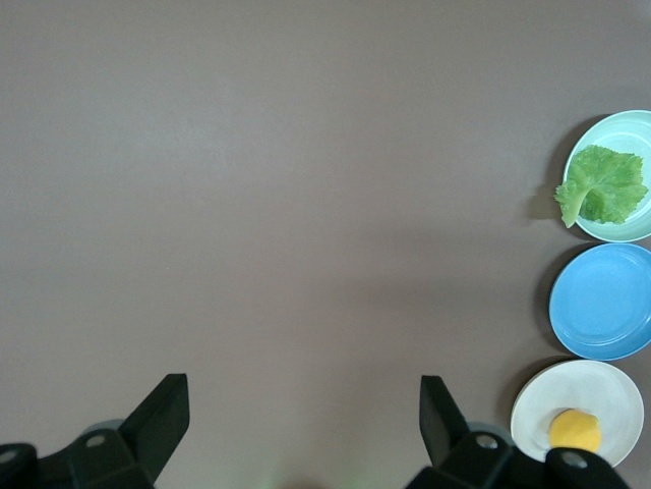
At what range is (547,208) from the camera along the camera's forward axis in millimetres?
631

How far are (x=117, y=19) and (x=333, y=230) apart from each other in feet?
1.453

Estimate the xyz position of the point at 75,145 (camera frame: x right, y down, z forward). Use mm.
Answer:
(-389, -159, 601)

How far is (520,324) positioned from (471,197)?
23.5 centimetres

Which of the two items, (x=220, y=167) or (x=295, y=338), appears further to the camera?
(x=295, y=338)

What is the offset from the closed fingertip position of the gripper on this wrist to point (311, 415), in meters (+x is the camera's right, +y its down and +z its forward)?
(-0.019, 0.228, 0.522)

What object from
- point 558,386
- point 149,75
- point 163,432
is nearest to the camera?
point 163,432

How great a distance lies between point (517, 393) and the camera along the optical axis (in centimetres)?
68.6

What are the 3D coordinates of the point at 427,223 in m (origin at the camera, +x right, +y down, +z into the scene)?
(0.158, -0.040, 0.631)

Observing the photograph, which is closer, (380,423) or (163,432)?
(163,432)

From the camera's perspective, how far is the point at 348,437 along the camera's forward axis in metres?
0.695

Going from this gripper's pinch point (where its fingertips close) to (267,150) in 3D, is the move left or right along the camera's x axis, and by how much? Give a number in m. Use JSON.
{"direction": "left", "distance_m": 0.085}

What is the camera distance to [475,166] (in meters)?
0.618

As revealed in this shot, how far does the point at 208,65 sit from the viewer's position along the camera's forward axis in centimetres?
58.4

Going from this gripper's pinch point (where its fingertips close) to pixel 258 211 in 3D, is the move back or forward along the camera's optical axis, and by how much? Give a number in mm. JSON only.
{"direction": "forward", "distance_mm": 459}

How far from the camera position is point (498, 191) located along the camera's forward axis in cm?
62.5

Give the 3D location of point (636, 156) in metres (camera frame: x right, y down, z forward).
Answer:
(0.469, -0.141, 0.596)

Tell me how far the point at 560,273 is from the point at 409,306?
0.814ft

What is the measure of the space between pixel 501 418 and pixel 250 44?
744 mm

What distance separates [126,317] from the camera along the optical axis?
650 millimetres

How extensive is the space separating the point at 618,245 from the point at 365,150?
0.435 metres

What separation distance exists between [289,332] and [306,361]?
0.192 feet

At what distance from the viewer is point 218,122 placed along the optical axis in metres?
0.599

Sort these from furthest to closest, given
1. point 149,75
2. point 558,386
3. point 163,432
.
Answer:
point 558,386 → point 149,75 → point 163,432

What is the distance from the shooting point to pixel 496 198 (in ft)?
2.056

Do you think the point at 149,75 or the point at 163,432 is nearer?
the point at 163,432

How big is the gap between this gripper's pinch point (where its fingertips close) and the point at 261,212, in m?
0.484
